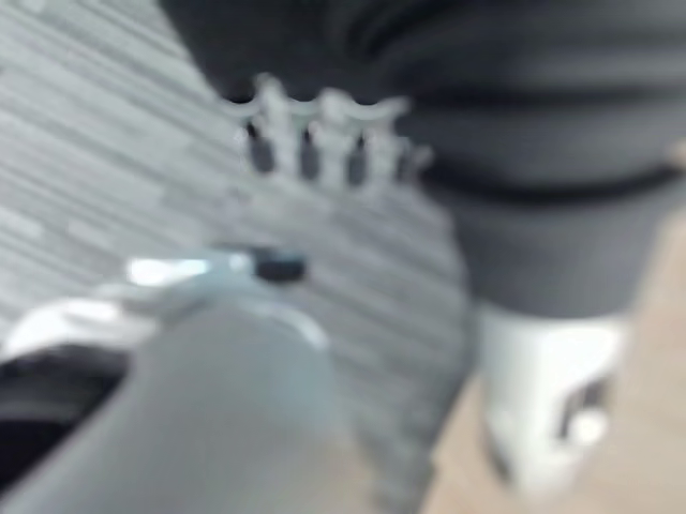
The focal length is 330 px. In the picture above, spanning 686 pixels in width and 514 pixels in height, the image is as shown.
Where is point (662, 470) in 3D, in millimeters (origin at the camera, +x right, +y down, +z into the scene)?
(328, 204, 348)

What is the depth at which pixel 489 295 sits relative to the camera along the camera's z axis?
109 mm

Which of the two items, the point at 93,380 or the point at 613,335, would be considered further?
the point at 93,380

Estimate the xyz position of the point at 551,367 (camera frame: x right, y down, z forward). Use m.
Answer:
(0.070, 0.032, 0.117)

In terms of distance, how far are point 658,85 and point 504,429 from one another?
5.22 inches

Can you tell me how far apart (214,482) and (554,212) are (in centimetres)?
11.6

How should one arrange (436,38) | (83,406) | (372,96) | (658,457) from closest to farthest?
(436,38) → (372,96) → (83,406) → (658,457)

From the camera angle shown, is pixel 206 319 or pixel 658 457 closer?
pixel 206 319

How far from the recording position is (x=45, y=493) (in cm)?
8.3

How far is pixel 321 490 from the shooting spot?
0.366 ft

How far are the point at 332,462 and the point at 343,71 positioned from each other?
13.2cm

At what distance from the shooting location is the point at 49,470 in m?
0.090

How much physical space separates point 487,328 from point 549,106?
0.248 ft

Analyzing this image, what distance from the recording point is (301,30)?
0.076m

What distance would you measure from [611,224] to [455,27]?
0.056 meters

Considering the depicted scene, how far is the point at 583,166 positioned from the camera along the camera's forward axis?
7.2 cm

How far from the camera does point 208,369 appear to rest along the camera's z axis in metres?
0.143

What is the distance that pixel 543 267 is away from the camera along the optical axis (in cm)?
9.2

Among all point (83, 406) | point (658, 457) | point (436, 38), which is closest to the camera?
point (436, 38)

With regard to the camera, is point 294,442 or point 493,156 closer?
point 493,156

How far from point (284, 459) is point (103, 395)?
96mm

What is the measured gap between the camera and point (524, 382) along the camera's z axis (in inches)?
4.93

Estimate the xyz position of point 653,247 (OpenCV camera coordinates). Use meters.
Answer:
(0.080, -0.008, 0.089)
